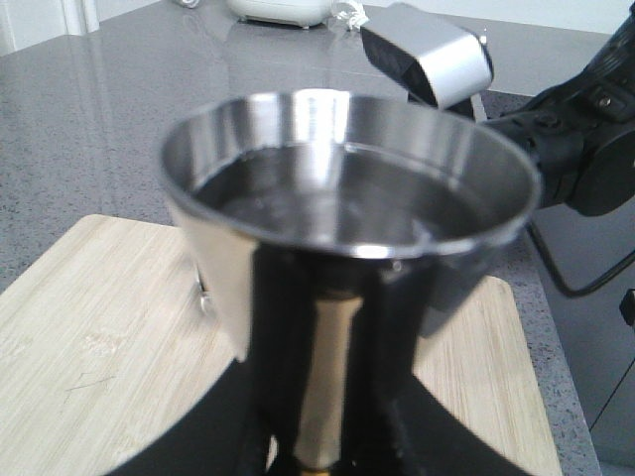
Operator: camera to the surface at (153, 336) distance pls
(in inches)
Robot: 9.6
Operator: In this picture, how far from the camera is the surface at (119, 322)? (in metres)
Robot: 0.249
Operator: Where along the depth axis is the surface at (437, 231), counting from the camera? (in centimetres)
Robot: 9.3
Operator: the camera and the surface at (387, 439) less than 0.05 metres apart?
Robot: No
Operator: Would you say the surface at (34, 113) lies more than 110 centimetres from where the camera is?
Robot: No
